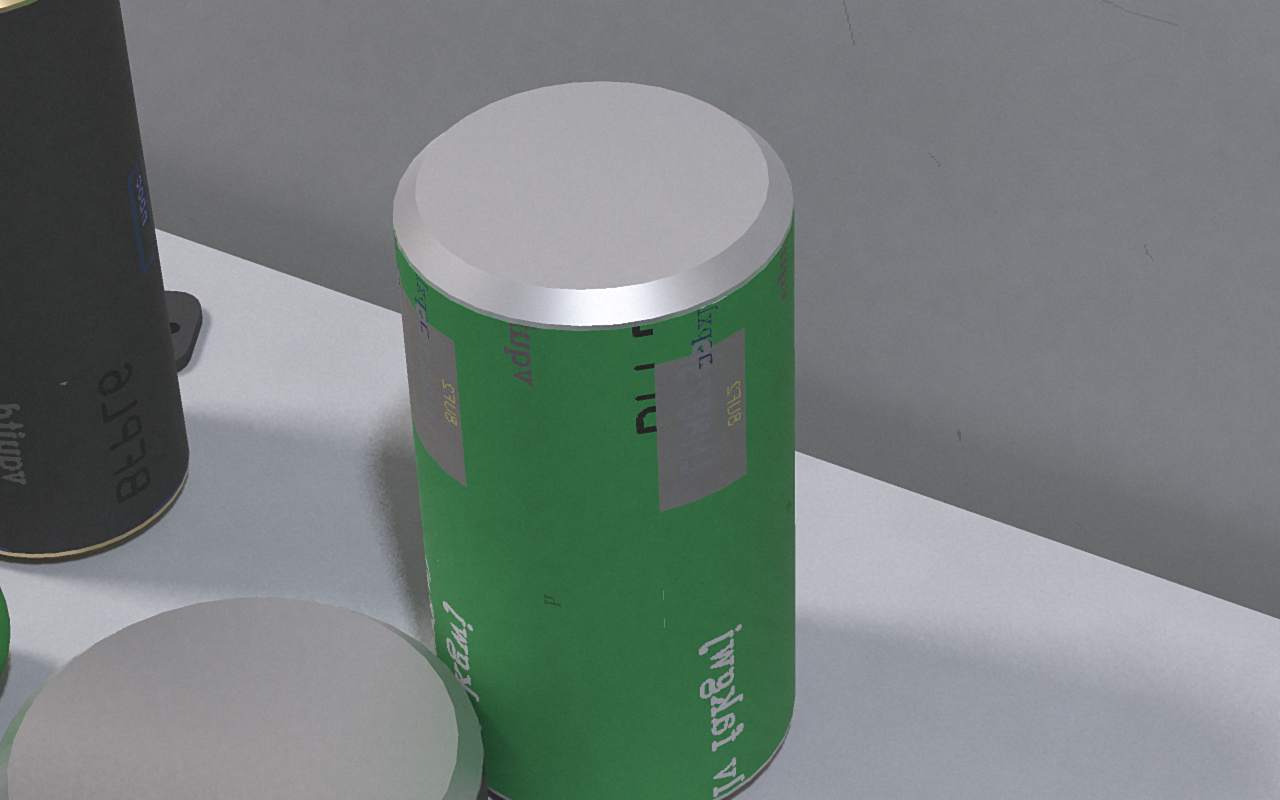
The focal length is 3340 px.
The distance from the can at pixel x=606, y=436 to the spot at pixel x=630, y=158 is 4.8 cm.
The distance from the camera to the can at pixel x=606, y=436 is 53.9 cm.
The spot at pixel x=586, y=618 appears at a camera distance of 56.5 cm.
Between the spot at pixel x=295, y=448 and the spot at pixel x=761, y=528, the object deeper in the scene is the spot at pixel x=295, y=448.
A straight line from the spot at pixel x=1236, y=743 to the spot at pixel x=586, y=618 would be 13.1 cm long.
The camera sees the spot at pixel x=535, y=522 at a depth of 55.4 cm.
